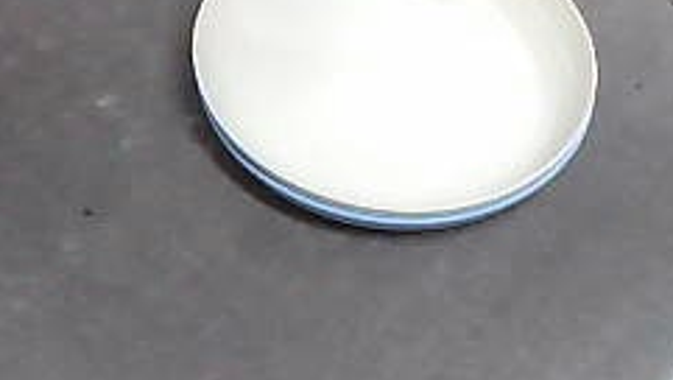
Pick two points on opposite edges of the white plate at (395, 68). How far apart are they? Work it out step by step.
Physical size ~ 20.1 cm
Edges: (196, 69), (596, 69)
Size in the image = 596 - 196 = 400 px
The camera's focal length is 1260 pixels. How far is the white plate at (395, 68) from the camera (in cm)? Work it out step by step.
Distance = focal length * physical size / size in the image = 1260 * 20.1 / 400 = 63.3 cm
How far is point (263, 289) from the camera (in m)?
0.57
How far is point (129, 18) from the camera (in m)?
0.67
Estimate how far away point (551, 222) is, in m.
0.61
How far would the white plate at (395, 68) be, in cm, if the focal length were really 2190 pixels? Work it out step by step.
Distance = focal length * physical size / size in the image = 2190 * 20.1 / 400 = 110.0 cm
